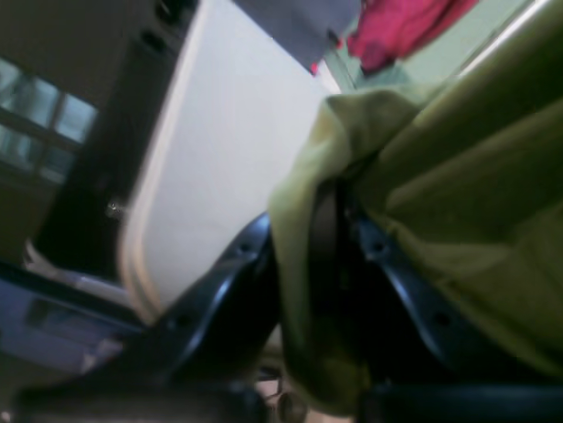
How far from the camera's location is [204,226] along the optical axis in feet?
0.914

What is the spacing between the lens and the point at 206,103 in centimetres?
38.6

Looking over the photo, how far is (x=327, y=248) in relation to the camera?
9.5cm

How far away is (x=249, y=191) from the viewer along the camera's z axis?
347mm

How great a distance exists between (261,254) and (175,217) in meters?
0.192

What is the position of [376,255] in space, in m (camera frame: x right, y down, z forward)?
(0.025, 0.011, 0.081)

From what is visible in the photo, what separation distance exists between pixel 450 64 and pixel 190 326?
33.21 inches

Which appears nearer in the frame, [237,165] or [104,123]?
[237,165]

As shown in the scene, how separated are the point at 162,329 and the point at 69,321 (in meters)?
0.475

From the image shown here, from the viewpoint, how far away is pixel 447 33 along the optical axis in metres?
0.751

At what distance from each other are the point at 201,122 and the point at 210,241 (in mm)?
150

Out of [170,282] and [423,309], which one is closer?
[423,309]

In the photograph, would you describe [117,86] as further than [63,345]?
Yes

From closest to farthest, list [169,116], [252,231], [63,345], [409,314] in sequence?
[409,314] < [252,231] < [169,116] < [63,345]

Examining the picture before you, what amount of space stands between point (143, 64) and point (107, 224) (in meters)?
0.462

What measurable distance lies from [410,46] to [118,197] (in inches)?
36.76

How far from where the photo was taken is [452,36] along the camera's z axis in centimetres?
73.2

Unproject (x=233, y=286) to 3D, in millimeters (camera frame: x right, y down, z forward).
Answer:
(-11, 17, 74)

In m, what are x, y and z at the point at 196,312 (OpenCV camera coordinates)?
(-0.017, 0.021, 0.067)

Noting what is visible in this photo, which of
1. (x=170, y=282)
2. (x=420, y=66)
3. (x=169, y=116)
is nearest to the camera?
(x=170, y=282)

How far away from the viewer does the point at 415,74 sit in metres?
0.800

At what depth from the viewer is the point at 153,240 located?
24.1cm

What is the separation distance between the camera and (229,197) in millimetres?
320
